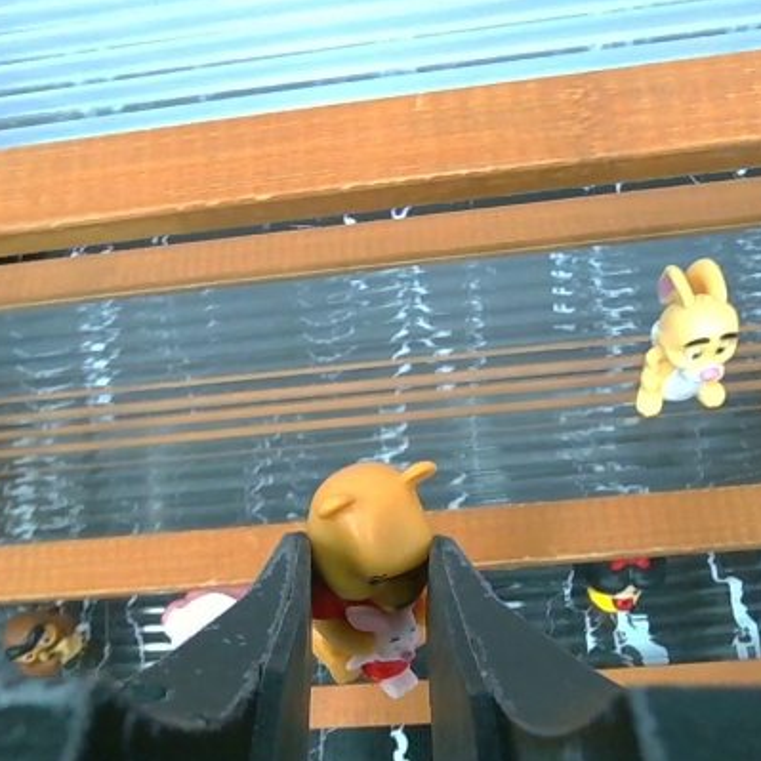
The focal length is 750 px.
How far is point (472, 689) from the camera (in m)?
0.076
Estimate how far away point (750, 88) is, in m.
0.136
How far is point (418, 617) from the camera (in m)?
0.148
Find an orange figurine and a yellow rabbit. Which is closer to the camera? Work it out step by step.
Orange figurine: pixel (367, 525), depth ≈ 13.3 cm
Yellow rabbit: pixel (693, 334), depth ≈ 22.4 cm
Compare the depths: 13.3 < 22.4
Closer: orange figurine
